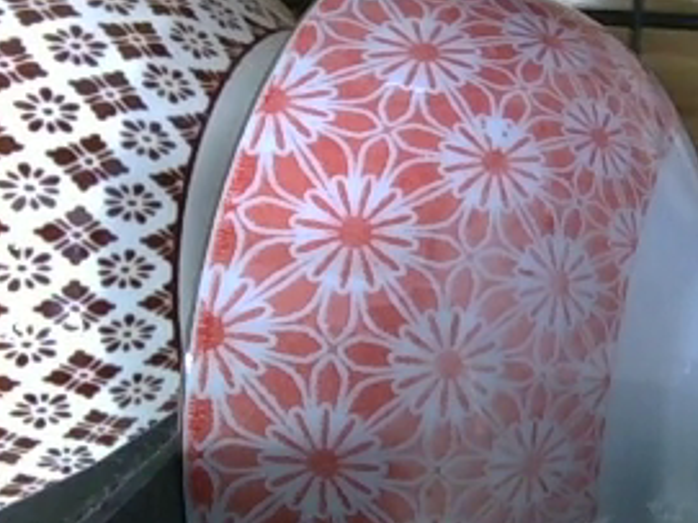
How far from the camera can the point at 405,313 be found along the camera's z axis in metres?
0.111

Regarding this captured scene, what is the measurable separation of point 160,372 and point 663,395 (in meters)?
0.074

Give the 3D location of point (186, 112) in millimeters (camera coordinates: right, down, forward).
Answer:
(-23, -22, 153)

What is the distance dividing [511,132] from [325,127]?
21 mm

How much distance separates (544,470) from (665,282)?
0.094 ft

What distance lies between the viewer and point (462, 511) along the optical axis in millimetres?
114

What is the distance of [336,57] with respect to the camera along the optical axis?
122 millimetres

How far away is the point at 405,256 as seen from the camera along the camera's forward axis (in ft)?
0.369

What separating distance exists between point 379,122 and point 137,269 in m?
0.049

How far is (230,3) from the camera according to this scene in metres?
0.169

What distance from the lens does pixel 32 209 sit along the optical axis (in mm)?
146

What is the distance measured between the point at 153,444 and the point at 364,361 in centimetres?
3.0

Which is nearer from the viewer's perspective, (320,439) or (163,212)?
(320,439)

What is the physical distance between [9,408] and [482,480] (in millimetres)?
75

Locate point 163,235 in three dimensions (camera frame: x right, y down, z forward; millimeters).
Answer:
(-26, -4, 150)

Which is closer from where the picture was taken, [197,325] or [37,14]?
[197,325]

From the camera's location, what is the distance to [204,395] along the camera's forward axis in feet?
0.375

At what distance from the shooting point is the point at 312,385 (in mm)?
112

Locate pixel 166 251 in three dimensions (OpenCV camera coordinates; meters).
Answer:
(-0.025, -0.001, 0.150)

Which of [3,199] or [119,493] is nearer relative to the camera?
[119,493]

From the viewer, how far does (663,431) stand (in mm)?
124
